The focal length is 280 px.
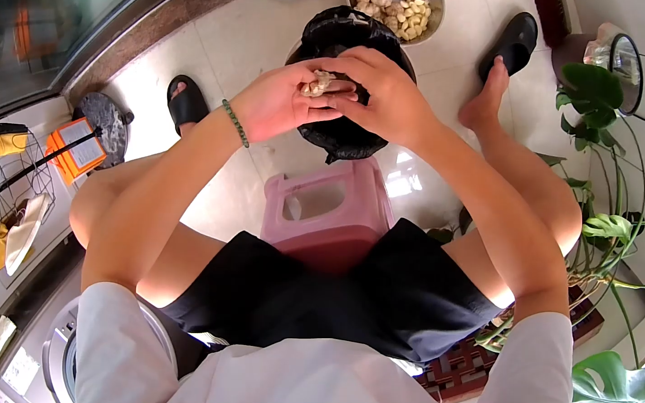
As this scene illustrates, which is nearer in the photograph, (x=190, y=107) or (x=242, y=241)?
(x=242, y=241)

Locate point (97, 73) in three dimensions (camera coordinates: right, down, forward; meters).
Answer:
(-0.739, -0.419, 0.622)

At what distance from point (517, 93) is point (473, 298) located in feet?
2.23

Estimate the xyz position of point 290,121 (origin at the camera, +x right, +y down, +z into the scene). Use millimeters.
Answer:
(-38, -97, 327)

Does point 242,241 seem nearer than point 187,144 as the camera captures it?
No

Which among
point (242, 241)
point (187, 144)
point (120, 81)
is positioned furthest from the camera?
point (120, 81)

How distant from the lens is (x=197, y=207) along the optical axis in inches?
34.75

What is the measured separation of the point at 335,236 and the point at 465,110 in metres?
0.51

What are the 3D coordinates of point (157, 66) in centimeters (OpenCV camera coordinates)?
(-48.2, -39.5, 64.2)

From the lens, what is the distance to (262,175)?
2.623ft

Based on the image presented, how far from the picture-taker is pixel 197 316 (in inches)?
14.42

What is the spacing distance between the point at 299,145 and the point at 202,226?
1.567 ft

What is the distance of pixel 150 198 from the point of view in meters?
0.27

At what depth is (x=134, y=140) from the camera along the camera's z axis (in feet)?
2.49

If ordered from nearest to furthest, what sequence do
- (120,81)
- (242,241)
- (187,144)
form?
(187,144) < (242,241) < (120,81)

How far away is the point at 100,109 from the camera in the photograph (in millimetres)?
658

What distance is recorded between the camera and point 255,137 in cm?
31.1

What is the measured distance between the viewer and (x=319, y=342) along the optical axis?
33.5 cm

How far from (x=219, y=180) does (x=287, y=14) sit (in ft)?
1.71

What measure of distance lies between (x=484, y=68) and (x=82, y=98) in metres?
1.26

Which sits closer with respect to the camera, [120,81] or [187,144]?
[187,144]

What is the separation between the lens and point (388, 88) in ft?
0.87

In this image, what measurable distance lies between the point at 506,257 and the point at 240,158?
69.8 cm
